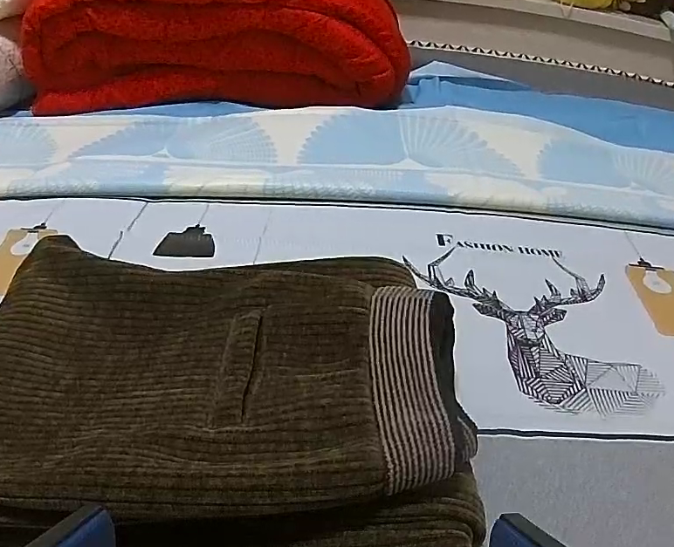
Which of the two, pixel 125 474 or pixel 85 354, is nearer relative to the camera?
pixel 125 474

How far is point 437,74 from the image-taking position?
1.085m

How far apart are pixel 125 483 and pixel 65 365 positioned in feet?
0.457

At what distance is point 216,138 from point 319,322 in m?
0.520

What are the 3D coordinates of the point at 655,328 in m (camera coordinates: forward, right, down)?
(0.528, 0.282, 0.041)

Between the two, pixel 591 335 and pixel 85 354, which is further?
pixel 591 335

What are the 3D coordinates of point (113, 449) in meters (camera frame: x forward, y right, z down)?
(0.307, -0.113, 0.087)

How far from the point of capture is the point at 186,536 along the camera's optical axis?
30.2 cm

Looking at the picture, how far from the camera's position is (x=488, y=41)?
1.395 m

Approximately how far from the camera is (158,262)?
0.592 metres

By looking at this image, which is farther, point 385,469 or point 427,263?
point 427,263

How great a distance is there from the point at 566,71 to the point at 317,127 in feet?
2.343

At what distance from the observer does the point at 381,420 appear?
0.333 m

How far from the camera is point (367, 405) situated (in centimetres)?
34.4

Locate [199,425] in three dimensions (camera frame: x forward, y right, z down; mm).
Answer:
(335, -73, 80)

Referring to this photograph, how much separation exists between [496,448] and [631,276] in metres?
0.300

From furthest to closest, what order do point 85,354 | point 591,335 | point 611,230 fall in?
point 611,230
point 591,335
point 85,354

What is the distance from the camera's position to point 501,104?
103.6 cm

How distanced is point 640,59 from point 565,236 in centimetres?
96.0

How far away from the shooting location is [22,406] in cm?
35.7

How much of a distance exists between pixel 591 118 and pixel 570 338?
0.667m

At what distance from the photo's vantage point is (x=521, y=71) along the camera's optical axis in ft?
4.127

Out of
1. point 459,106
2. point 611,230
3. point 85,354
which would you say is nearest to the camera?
point 85,354
